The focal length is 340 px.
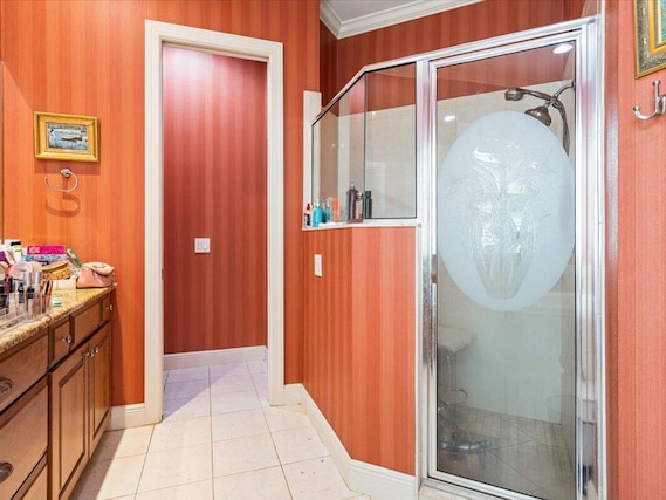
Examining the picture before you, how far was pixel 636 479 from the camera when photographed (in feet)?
3.84

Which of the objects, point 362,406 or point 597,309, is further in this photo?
point 362,406

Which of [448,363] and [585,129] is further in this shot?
[448,363]

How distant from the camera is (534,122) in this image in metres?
1.53

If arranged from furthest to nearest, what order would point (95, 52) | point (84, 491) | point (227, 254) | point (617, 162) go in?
point (227, 254) → point (95, 52) → point (84, 491) → point (617, 162)

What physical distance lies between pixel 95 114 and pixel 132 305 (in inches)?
48.2

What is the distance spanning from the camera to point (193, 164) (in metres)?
3.17

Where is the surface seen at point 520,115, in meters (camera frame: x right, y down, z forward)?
(0.85, -0.61, 1.57)

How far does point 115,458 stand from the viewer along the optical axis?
184 centimetres

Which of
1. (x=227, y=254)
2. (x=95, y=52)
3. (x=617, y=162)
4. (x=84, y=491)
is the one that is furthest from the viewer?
(x=227, y=254)

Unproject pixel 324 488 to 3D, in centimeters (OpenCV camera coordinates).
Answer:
(-4, 116, 165)

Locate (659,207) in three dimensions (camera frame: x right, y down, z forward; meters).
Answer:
(1.04, -0.13, 1.11)

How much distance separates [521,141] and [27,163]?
2.70 metres

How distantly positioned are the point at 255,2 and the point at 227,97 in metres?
1.02

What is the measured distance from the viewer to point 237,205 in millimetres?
3316

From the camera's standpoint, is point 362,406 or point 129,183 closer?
point 362,406

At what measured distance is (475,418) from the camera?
5.57ft

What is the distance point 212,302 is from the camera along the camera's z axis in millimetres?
3258

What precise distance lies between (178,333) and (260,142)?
78.9 inches

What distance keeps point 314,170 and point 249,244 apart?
1226 millimetres

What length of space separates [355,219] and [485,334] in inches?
34.4

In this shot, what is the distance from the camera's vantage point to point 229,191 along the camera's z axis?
3.29 meters

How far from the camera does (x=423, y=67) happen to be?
1656 millimetres
